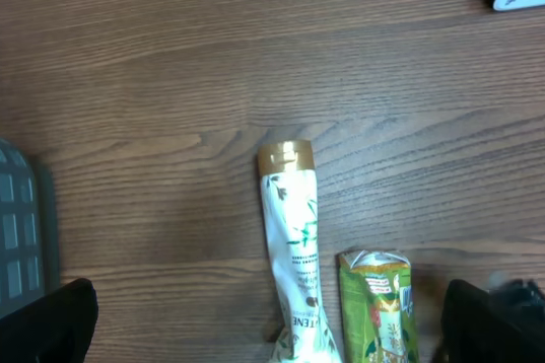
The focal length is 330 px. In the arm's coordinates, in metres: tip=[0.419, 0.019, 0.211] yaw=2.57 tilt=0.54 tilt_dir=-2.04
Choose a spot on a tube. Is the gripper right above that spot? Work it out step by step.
Tube: at (294, 250)
Spot straight below the gripper: (275, 241)
Offset right in the picture ≈ 0.016 m
Offset up in the picture ≈ -0.006 m
Picture right, in the arm's axes = (cos(yaw), sin(yaw)) = (cos(2.57), sin(2.57)) = (-0.841, 0.541)
Picture up, in the arm's axes = (-sin(yaw), cos(yaw)) = (-0.541, -0.841)
Move = offset right · picture right + offset up · picture up = 0.016 · (-0.841, 0.541) + (-0.006) · (-0.541, -0.841) = (-0.010, 0.014) m
Goal = tip + move = (0.419, 0.019) + (-0.010, 0.014) = (0.409, 0.033) m
Distance to move = √((-0.010)² + 0.014²) = 0.017 m
Lined up (within 0.02 m)? 0.017 < 0.02, so yes
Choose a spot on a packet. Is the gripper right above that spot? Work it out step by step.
Packet: at (375, 308)
Spot straight below the gripper: (275, 241)
Offset right in the picture ≈ 0.080 m
Offset up in the picture ≈ -0.053 m
Picture right, in the arm's axes = (cos(yaw), sin(yaw)) = (cos(2.57), sin(2.57)) = (-0.841, 0.541)
Picture up, in the arm's axes = (-sin(yaw), cos(yaw)) = (-0.541, -0.841)
Move = offset right · picture right + offset up · picture up = 0.080 · (-0.841, 0.541) + (-0.053) · (-0.541, -0.841) = (-0.039, 0.088) m
Goal = tip + move = (0.419, 0.019) + (-0.039, 0.088) = (0.380, 0.107) m
Distance to move = √((-0.039)² + 0.088²) = 0.096 m
Lined up (within 0.02 m)? 0.096 ≥ 0.02, so no
